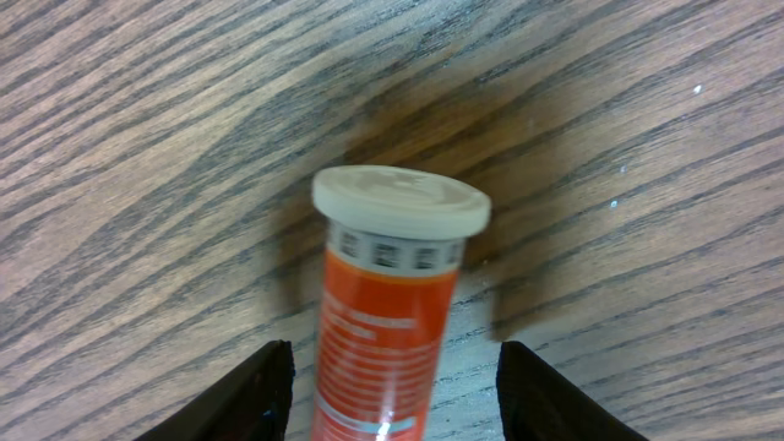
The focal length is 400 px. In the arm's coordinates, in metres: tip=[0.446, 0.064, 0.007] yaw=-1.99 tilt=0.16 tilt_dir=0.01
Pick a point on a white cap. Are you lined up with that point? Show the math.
White cap: pixel (390, 201)
Where the gripper would land: (387, 364)
Offset right in the picture ≈ 0.001 m
Offset up in the picture ≈ 0.042 m
Picture right, in the arm's axes = (cos(yaw), sin(yaw)) = (cos(-1.99), sin(-1.99)) = (-0.407, -0.913)
Picture up, in the arm's axes = (-sin(yaw), cos(yaw)) = (0.913, -0.407)
Move = offset right × picture right + offset up × picture up = 0.001 × (-0.407, -0.913) + 0.042 × (0.913, -0.407) = (0.038, -0.018) m
New position = tip + move = (0.446, 0.064) + (0.038, -0.018) = (0.484, 0.046) m
Length of the move = √(0.038² + (-0.018)²) = 0.042 m
Lined up (within 0.02 m)? 0.042 ≥ 0.02, so no
